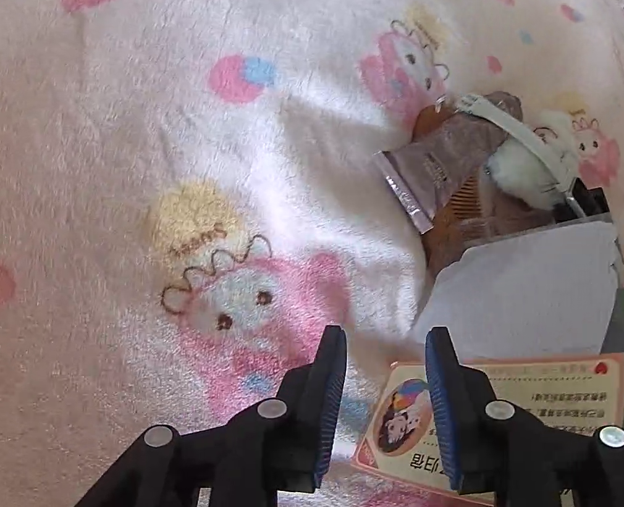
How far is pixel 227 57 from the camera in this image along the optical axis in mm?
143

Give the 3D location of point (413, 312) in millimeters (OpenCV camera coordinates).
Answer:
(44, 26, 161)

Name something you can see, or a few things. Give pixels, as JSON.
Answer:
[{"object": "card", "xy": [561, 399]}]

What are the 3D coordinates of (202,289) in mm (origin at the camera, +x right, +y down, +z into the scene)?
(-39, 13, 130)

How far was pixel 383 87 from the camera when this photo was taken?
0.173 meters

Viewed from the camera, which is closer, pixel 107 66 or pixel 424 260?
pixel 107 66

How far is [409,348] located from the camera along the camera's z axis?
0.517ft

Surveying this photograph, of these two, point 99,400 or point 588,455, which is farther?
point 99,400

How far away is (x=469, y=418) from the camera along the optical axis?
7.2 cm

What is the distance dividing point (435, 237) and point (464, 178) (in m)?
0.038

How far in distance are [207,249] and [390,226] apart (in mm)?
78

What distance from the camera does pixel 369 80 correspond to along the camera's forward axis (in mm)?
170

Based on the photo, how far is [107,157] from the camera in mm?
119

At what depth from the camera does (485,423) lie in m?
0.068

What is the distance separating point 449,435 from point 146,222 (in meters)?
0.113

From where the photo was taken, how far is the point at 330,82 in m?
0.161

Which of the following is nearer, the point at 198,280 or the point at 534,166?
the point at 198,280

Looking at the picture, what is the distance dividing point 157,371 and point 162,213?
0.177ft
